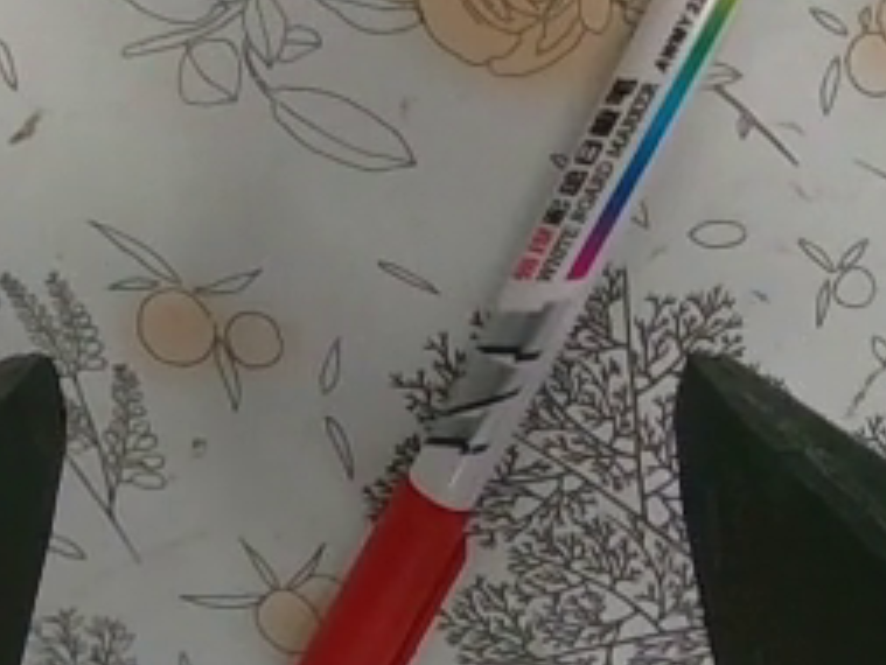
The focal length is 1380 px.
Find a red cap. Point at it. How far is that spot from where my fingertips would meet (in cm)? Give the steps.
Where the fingertips would meet: pixel (366, 385), depth ≈ 14.9 cm
Red cap: pixel (379, 617), depth ≈ 19.0 cm
Forward = object depth - fingertip depth = 19.0 - 14.9 = 4.1 cm
Right of the fingertips ≈ 0.1 cm
Down from the fingertips ≈ 3.7 cm
Straight-line distance = √(forward² + right² + down²) = √(4.1² + 0.1² + 3.7²) = 5.5 cm
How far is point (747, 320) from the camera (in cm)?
18.7
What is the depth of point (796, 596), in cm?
10.9
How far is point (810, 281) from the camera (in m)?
0.185
